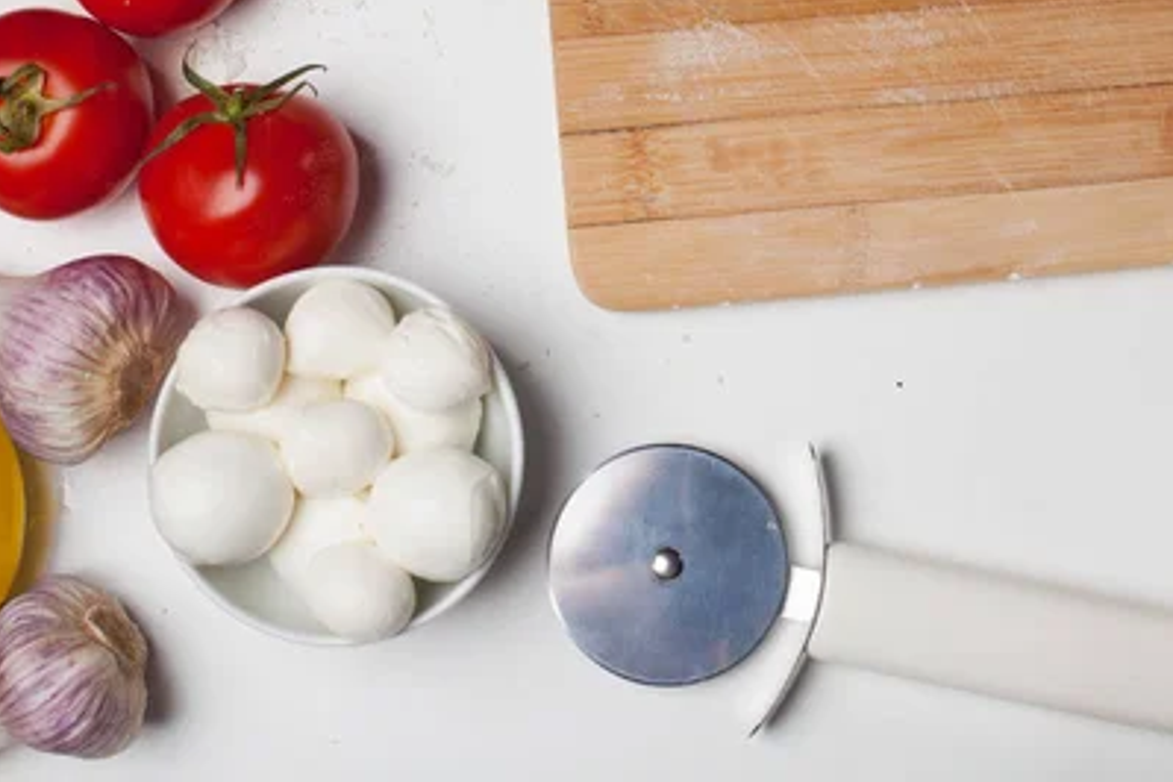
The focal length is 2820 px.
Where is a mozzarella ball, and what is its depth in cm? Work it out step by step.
Position in the image: (221, 498)
Edges: (151, 495), (295, 501)
Size in pixels = √((295 - 151)² + (501 - 495)²) = 144 px
Actual size ≈ 3.9 cm
Depth = focal length × actual size / size in pixels = 2820 × 3.9 / 144 = 76.4 cm
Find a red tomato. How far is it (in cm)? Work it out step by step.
Position in the image: (248, 180)
Edges: (145, 207), (357, 151)
Size in pixels = √((357 - 145)² + (207 - 151)²) = 219 px
Actual size ≈ 6.2 cm
Depth = focal length × actual size / size in pixels = 2820 × 6.2 / 219 = 79.8 cm
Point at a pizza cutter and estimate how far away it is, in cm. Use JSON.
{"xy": [845, 604], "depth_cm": 81.3}
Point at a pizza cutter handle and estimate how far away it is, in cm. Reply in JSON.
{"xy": [1021, 642], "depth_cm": 81.2}
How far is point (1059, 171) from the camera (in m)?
0.830
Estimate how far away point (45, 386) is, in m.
0.796
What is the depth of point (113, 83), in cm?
81.0
